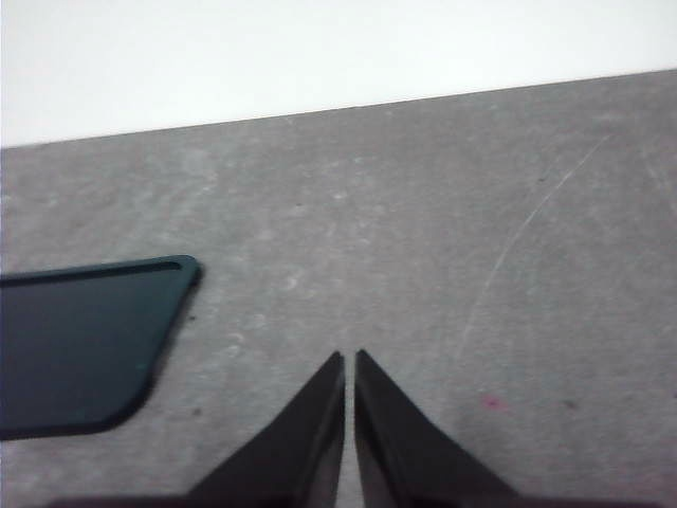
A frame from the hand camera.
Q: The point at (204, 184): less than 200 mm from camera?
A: No
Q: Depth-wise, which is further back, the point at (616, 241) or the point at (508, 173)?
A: The point at (508, 173) sits farther back.
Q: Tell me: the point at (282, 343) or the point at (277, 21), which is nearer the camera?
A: It's the point at (282, 343).
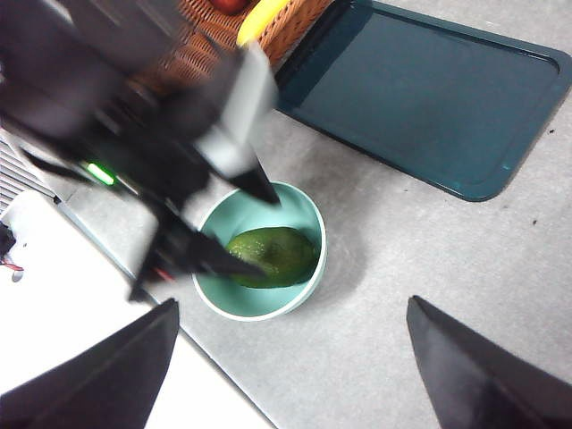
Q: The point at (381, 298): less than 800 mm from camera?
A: Yes
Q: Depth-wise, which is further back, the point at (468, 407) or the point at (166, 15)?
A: The point at (166, 15) sits farther back.
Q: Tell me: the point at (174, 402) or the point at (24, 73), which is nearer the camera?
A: It's the point at (24, 73).
